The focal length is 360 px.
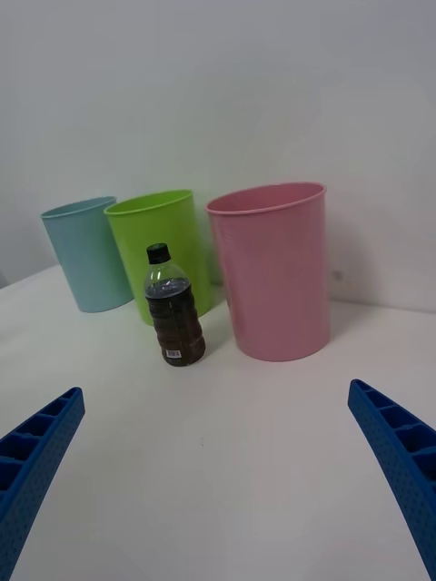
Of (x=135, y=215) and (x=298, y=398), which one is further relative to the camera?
(x=135, y=215)

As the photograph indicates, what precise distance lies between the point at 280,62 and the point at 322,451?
0.52 meters

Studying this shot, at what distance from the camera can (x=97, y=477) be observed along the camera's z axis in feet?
1.26

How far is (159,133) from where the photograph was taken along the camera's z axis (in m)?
0.69

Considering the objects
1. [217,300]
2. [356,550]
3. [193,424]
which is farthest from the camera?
[217,300]

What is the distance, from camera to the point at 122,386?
52.6 cm

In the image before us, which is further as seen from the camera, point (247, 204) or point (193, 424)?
point (247, 204)

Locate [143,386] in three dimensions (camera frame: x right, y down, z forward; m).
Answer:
(-0.102, 0.135, 0.517)

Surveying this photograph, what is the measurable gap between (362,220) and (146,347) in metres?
0.40

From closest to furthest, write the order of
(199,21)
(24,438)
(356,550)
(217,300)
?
1. (24,438)
2. (356,550)
3. (199,21)
4. (217,300)

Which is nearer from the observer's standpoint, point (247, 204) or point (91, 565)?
point (91, 565)

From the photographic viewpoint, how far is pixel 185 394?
19.02 inches

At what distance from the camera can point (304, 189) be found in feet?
1.69

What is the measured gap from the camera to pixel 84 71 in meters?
0.73

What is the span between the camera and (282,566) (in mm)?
275

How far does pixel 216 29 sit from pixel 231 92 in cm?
9.1

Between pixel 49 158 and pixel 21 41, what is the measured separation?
0.819ft

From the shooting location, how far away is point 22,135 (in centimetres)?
94.5

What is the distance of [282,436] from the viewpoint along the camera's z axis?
389 mm

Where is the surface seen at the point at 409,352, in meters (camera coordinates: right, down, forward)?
(0.259, 0.079, 0.470)

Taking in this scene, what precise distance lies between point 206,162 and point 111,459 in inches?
20.22

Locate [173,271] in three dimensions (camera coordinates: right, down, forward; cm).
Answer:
(-5.8, -3.0, 50.3)

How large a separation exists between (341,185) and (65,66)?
637mm
